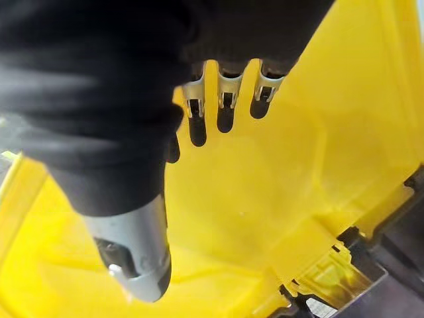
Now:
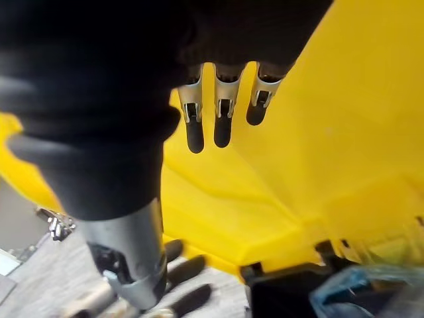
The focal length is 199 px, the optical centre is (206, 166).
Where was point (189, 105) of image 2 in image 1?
on the gripper
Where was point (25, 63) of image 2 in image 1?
on the gripper
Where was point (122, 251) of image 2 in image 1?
on the gripper
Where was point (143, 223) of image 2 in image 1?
on the gripper
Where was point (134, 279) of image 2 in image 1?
on the gripper
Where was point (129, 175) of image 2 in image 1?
on the gripper
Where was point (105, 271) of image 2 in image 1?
on the gripper
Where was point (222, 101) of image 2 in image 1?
on the gripper
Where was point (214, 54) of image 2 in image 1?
on the gripper
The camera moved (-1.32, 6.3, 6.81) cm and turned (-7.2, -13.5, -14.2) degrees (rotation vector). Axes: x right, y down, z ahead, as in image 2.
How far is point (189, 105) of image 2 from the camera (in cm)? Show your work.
Match in image 1: it moves with the camera, so can't triangulate
Depth ≈ 11.7 cm
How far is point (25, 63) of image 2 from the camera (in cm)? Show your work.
Match in image 1: it moves with the camera, so can't triangulate
Depth ≈ 3.7 cm
